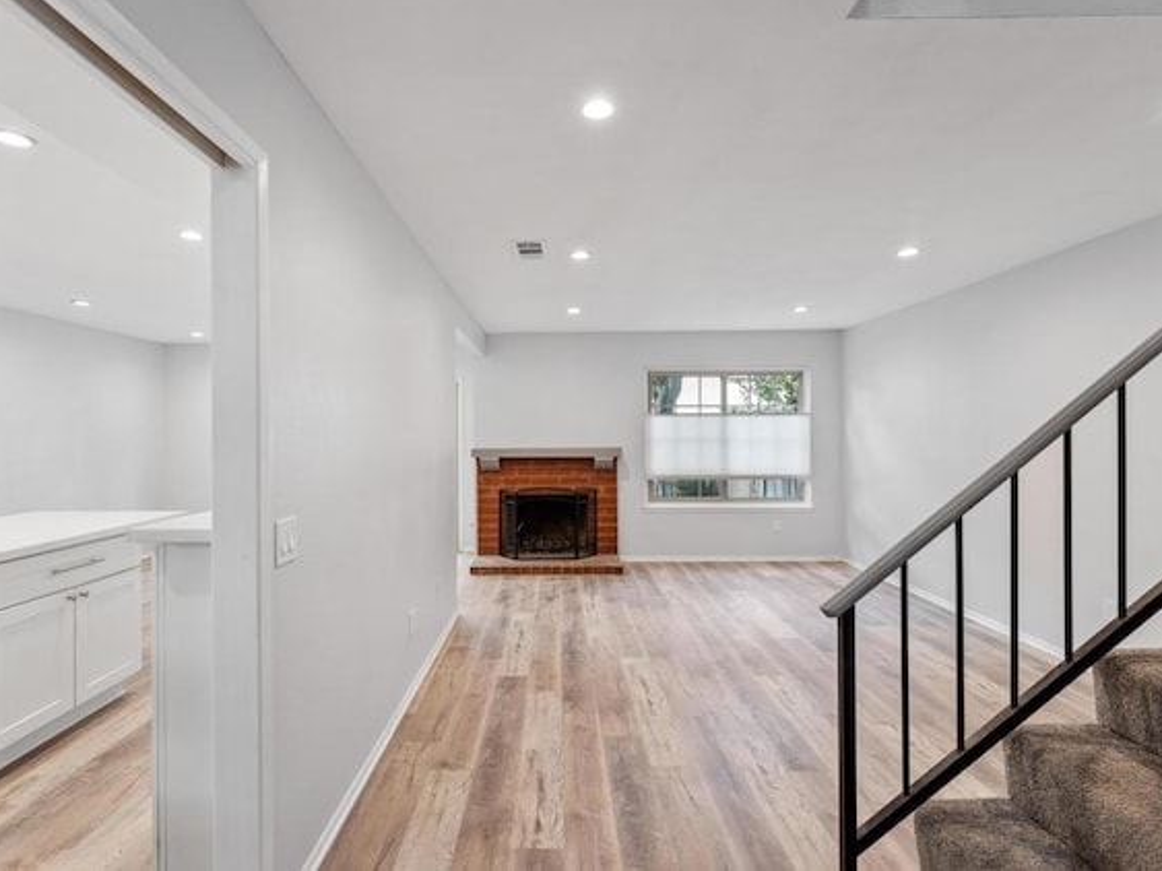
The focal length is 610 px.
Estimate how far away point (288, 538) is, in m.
1.695
